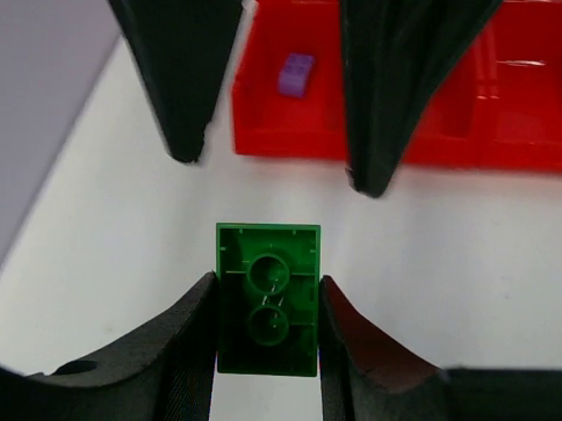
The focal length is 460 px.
Question: Is the brick located at column 268, row 298 or is the surface at column 449, row 118 the farther one from the camera? Reply in plain English.
Answer: Depth comparison of the brick located at column 268, row 298 and the surface at column 449, row 118: the farther is the surface at column 449, row 118.

Question: What distance is there between the brick located at column 268, row 298 and the surface at column 152, row 144? Reply in plain English.
Answer: The segment joining the brick located at column 268, row 298 and the surface at column 152, row 144 has a length of 43.5 cm.

Question: At what distance from the camera does the surface at column 417, row 5 appear? Reply in plain English.
Answer: Measured from the camera, the surface at column 417, row 5 is 10.2 cm away.

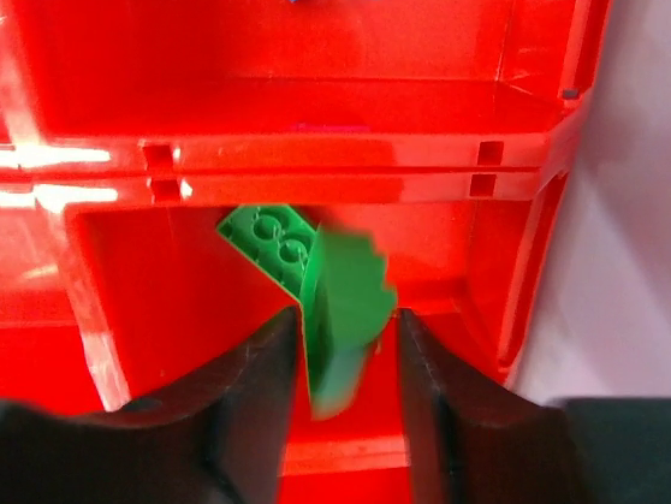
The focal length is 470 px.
Question: Is the green brick located at column 271, row 242 or is the surface at column 168, row 193 the farther one from the camera? Reply in plain English.
Answer: Depth comparison of the green brick located at column 271, row 242 and the surface at column 168, row 193: the farther is the green brick located at column 271, row 242.

Question: What distance is there between the green brick located at column 271, row 242 and the surface at column 635, row 136? Reply in plain English.
Answer: The segment joining the green brick located at column 271, row 242 and the surface at column 635, row 136 has a length of 15.1 cm.

Question: At what distance from the camera does the surface at column 631, row 302 appear? Reply in plain English.
Answer: Measured from the camera, the surface at column 631, row 302 is 17.3 cm away.

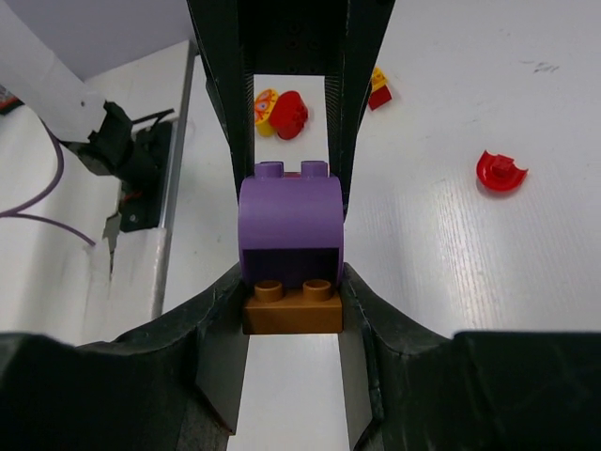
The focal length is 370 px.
Question: Is the surface at column 500, row 55 or is the brown-orange brick located at column 292, row 308 the farther one from the camera? Reply in plain English.
Answer: Depth comparison of the surface at column 500, row 55 and the brown-orange brick located at column 292, row 308: the farther is the surface at column 500, row 55.

Question: What distance is there between the surface at column 569, row 23 and the brown-orange brick located at column 292, row 308? Reply in plain English.
Answer: The segment joining the surface at column 569, row 23 and the brown-orange brick located at column 292, row 308 has a length of 53.4 cm.

Question: At what distance from the camera does the surface at column 269, row 299 appear? Reply in plain English.
Answer: Measured from the camera, the surface at column 269, row 299 is 11.8 cm away.

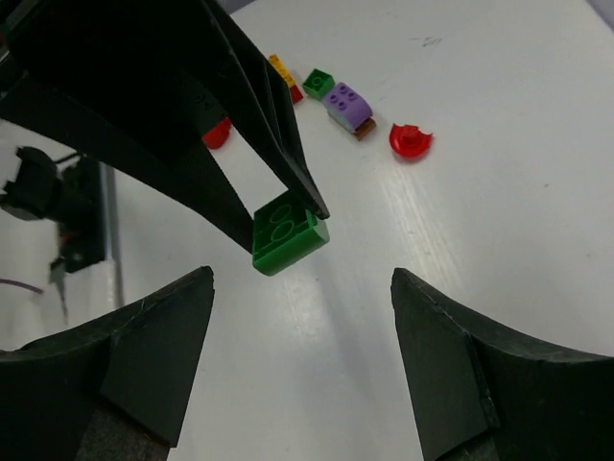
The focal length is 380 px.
Question: Is the brick located at column 290, row 233 or is the surface at column 560, row 168 the farther one from the camera? Reply in plain English.
Answer: Depth comparison of the brick located at column 290, row 233 and the surface at column 560, row 168: the farther is the surface at column 560, row 168.

Question: What distance is there between the surface at column 197, row 143 and the brick located at column 290, row 233? Reply in plain English.
Answer: The segment joining the surface at column 197, row 143 and the brick located at column 290, row 233 has a length of 7.5 cm.

Question: At what distance from the camera does the surface at column 46, row 440 appear? Reply in plain English.
Answer: Measured from the camera, the surface at column 46, row 440 is 6.2 cm away.

